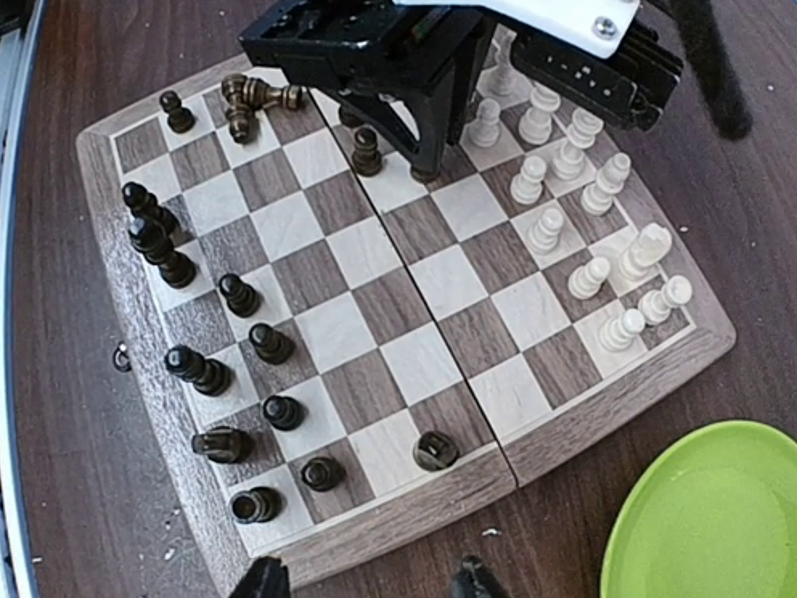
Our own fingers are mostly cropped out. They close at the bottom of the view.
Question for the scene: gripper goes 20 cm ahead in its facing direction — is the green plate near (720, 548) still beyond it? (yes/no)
No.

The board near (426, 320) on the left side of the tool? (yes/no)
No.

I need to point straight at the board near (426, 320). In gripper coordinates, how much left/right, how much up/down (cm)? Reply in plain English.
To line the gripper up with the board near (426, 320) in its own frame, it should move 2.9 cm to the right and 2.7 cm down.

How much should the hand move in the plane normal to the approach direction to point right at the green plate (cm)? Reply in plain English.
It needs 18.7 cm to the right and 12.5 cm down.

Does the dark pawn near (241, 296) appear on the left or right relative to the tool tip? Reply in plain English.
That's left.

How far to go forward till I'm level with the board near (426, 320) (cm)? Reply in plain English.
About 16.1 cm, forward only.

